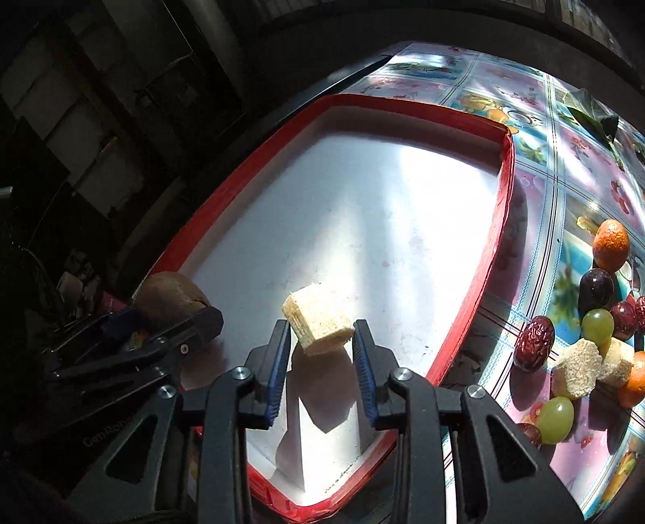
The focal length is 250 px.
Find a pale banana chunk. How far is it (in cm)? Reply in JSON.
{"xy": [321, 326], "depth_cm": 10.6}
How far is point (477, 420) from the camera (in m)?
0.05
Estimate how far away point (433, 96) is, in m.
0.23
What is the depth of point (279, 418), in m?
0.12
